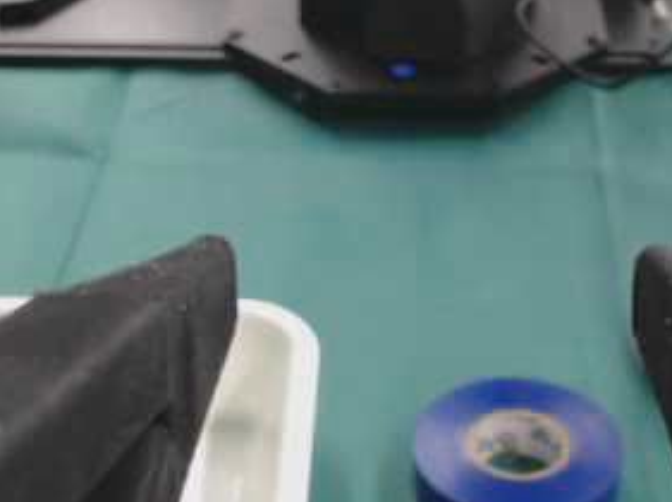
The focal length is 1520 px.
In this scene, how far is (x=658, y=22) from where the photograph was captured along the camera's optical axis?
860mm

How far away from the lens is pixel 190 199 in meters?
0.712

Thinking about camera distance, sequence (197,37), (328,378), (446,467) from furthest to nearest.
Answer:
(197,37) > (328,378) > (446,467)

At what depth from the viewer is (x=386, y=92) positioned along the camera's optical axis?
75.6 centimetres

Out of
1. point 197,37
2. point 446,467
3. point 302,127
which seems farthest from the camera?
point 197,37

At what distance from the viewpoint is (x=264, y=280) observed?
2.155 feet

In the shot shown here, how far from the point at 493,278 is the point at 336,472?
0.140m

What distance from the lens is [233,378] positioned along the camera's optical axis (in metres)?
0.566

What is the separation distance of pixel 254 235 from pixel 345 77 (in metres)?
0.120

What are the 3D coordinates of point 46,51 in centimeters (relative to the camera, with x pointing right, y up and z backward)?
(-15.5, 10.7, -82.2)

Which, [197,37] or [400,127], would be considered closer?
[400,127]

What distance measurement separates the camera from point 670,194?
720mm

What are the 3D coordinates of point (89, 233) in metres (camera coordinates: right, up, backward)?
(-0.110, 0.008, -0.688)

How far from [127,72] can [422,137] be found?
0.550 ft

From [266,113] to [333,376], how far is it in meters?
0.218

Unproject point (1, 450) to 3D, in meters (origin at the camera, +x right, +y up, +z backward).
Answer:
(-0.023, -0.014, -0.107)

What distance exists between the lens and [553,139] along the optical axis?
76.2 centimetres

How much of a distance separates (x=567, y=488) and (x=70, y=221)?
0.923 ft

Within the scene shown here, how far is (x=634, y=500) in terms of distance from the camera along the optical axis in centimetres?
54.5

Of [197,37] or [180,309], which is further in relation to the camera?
[197,37]

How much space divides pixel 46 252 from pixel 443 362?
0.187 metres

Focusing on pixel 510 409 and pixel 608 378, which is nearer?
pixel 510 409

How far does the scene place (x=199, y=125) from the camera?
77.1 centimetres
